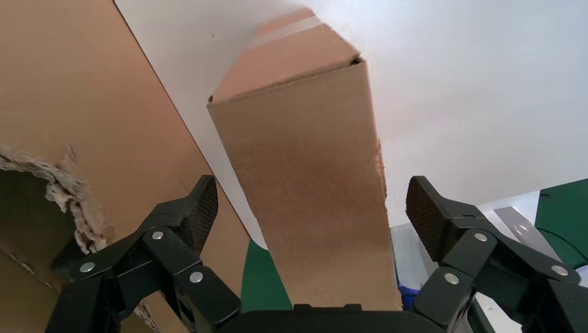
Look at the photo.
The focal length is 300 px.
Estimate the distance that separates pixel (308, 168) and pixel (373, 168). Report lengths in cm.
Answer: 2.3 cm.
For this image, determine the depth of pixel (494, 252). Report lengths in cm.
Answer: 10.4 cm.
Find the distance between pixel (360, 239) and the camera. Report lengths in cm.
Answer: 12.5 cm.
How far is pixel (494, 252) from the small box seen at (306, 174)? Report lengths in cm.
Answer: 7.1 cm.
